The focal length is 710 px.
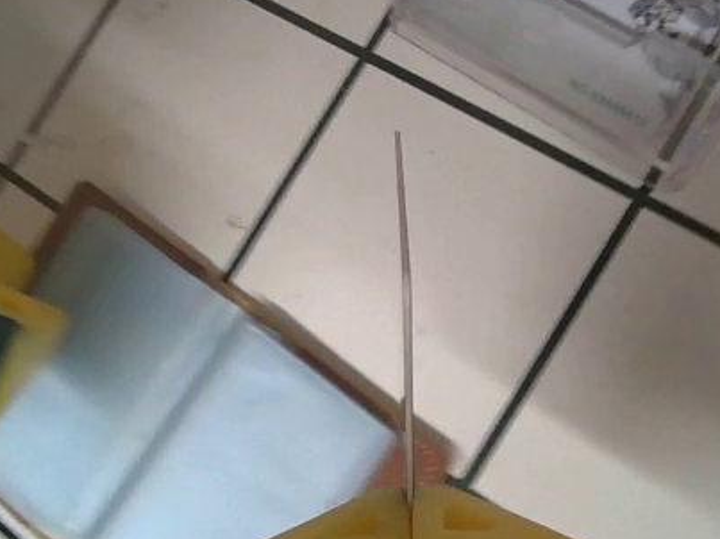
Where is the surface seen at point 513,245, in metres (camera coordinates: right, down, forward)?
(0.047, -0.007, 0.212)

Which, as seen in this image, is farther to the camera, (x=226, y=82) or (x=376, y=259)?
(x=226, y=82)

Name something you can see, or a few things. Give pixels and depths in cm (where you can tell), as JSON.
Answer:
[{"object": "card holder", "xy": [574, 61], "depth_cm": 19.8}, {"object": "clear plastic tray", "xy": [661, 100]}]

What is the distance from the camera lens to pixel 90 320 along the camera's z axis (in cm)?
24.4

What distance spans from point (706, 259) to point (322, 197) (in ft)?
0.388

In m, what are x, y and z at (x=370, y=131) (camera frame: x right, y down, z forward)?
(0.004, -0.045, 0.230)

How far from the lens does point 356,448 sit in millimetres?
205

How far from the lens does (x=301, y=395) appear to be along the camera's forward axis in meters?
0.213

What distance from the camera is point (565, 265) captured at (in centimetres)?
20.7

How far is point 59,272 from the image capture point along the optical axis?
0.252m

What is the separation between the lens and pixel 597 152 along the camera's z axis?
209 mm

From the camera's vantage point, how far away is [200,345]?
224mm

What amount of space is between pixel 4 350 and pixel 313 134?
0.112 metres

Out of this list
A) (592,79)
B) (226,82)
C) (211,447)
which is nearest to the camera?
(592,79)

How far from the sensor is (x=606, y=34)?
0.189m

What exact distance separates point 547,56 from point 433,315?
0.083m

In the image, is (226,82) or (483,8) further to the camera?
(226,82)

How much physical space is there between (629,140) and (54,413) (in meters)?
0.206
